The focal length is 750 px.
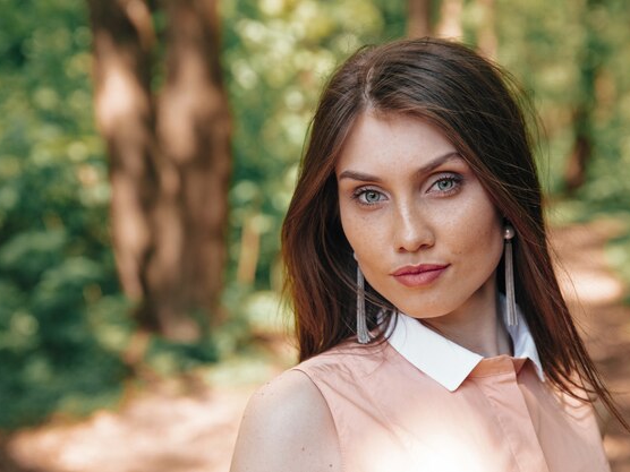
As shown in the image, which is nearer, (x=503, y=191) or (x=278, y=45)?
(x=503, y=191)

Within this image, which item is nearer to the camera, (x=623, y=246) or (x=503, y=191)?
(x=503, y=191)

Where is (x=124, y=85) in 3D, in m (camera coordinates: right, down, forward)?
(-1.64, -1.29, 6.46)

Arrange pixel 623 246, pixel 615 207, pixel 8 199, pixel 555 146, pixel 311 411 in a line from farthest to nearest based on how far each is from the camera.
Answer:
pixel 555 146 > pixel 615 207 > pixel 623 246 > pixel 8 199 > pixel 311 411

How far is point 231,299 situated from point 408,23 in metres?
6.31

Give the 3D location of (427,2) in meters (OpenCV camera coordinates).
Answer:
(1.61, -3.34, 10.67)

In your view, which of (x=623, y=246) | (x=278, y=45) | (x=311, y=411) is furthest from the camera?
(x=623, y=246)

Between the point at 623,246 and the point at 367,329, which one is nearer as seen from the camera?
the point at 367,329

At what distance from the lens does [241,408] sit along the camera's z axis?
18.9 feet

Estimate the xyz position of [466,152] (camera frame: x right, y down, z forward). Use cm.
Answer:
(28, -16, 139)

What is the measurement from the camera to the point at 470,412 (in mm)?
1421

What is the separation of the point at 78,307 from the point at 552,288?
5.08 meters

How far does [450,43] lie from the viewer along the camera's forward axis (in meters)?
1.49

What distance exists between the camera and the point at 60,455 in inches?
194

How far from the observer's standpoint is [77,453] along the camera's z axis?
4.99 meters

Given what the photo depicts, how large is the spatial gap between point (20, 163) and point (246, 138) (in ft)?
8.15

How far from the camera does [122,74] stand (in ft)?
21.2

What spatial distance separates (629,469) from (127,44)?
5110 mm

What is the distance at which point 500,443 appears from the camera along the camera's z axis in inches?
55.5

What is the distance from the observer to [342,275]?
1.64 m

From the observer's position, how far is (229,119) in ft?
21.8

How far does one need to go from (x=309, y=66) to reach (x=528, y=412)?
651 cm

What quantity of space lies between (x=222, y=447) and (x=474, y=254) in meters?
4.06
